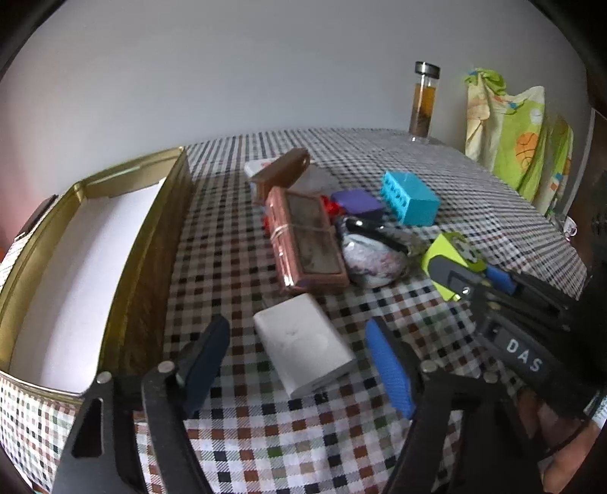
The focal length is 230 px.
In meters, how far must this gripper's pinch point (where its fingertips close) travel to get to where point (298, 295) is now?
0.01

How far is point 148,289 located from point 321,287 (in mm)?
105

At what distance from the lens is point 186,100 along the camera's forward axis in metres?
0.36

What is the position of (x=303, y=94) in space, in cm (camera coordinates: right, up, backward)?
(1.4, 36.3, -41.6)

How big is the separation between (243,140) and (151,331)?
1.344 feet

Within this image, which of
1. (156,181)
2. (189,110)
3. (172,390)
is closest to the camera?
(172,390)

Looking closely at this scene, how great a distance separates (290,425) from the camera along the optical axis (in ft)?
0.31

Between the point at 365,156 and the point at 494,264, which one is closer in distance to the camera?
the point at 494,264

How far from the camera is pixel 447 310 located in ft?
0.46

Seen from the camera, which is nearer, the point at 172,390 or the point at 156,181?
the point at 172,390

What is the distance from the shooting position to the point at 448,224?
214 mm

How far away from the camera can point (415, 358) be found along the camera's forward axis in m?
0.07

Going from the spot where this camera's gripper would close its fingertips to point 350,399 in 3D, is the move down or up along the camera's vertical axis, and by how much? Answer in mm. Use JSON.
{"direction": "down", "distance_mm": 38}

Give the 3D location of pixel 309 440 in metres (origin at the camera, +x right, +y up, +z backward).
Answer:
(0.006, -0.087, -0.087)

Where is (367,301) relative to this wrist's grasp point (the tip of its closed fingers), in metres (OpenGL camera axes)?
(0.047, 0.007, -0.017)

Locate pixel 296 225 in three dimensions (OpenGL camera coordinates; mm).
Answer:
(0, 21, -142)

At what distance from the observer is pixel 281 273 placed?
0.13 metres

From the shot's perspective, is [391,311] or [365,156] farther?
[365,156]

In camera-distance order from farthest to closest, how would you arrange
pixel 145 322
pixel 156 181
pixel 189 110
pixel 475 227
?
pixel 189 110
pixel 156 181
pixel 475 227
pixel 145 322

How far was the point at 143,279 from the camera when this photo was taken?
0.11 meters

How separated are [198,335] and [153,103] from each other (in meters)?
0.49

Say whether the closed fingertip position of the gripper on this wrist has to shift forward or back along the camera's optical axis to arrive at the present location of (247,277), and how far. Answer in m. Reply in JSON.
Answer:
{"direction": "forward", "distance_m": 0.032}

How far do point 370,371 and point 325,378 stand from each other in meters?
0.03

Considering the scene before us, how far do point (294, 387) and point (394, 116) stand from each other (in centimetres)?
64.9

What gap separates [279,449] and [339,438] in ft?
0.10

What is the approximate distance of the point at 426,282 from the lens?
15.8 centimetres

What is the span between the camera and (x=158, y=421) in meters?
0.04
